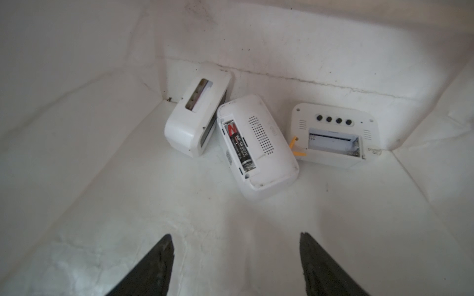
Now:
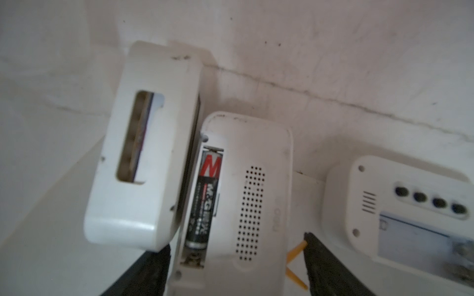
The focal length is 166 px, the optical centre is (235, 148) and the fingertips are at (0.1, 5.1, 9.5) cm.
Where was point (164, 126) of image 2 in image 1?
[209, 94]
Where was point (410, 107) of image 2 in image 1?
[320, 75]
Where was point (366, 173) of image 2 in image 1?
[300, 111]
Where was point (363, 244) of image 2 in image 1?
[300, 143]
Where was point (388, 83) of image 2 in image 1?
[304, 65]
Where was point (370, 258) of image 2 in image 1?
[304, 149]
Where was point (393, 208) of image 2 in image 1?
[315, 125]
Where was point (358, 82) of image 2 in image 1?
[290, 66]
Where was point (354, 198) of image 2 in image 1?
[294, 123]
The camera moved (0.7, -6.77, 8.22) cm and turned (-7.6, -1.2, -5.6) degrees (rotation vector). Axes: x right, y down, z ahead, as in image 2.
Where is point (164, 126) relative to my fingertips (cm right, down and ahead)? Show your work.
Match in image 1: (209, 94)
Lens distortion: small, but non-square pixels can throw off triangulation
Estimated depth: about 7.5 cm
Right of the camera = (x - centre x) * depth / focal length = (164 - 235) * 7.5 / 166 = -3.2 cm
Down from the camera = (y - centre y) * depth / focal length = (126 - 148) * 7.5 / 166 = -1.0 cm
From the fingertips = (right, down, depth) - fingertips = (-3.2, -1.0, 7.5) - (0.1, 5.1, 9.5) = (-3.3, -6.1, -2.0) cm
Would closing now pinch that exact spot? no
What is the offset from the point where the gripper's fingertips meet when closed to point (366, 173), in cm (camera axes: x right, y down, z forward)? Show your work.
Match in image 1: (300, 111)
Lens distortion: small
Corrected for the turn = (300, 111) rotated by (7.6, 1.2, 5.6) degrees = (311, 94)
Parallax in y = 94 - 173 = -79 px
Pixels from centre = 94 - 148 = -54 px
Depth = (focal length * move down - pixels from centre * move ahead) / parallax = (166 * (-6.77) - (-54) * 8.22) / (-79) = (-1123.82 - (-443.88)) / (-79) = -679.94 / (-79) = 8.6 cm
Right of the camera = (x - centre x) * depth / focal length = (366 - 235) * 8.6 / 166 = 6.8 cm
Down from the camera = (y - centre y) * depth / focal length = (173 - 148) * 8.6 / 166 = 1.3 cm
From the fingertips = (right, down, depth) - fingertips = (6.8, 1.3, 8.6) - (0.1, 5.1, 9.5) = (6.7, -3.8, -0.9) cm
Would closing now pinch that exact spot? no
